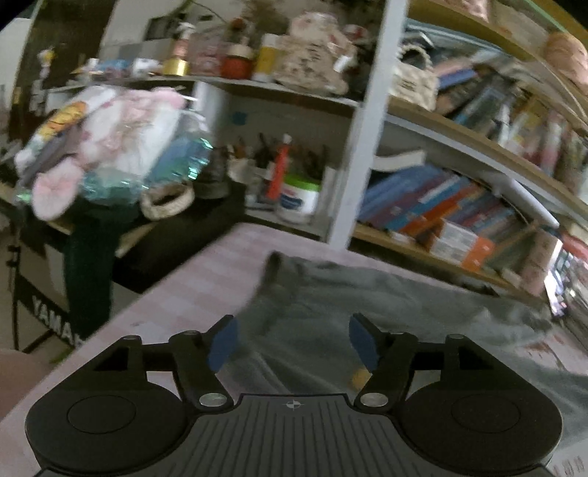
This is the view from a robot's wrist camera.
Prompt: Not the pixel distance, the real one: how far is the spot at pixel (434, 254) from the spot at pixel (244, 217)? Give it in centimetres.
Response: 43.4 cm.

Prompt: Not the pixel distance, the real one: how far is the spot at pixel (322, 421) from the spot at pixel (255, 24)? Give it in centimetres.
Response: 79.9 cm.

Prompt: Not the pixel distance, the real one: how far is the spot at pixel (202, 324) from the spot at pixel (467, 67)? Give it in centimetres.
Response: 70.2 cm.

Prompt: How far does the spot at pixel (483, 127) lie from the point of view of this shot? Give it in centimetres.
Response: 47.7 cm.

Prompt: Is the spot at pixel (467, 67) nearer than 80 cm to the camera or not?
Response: Yes.

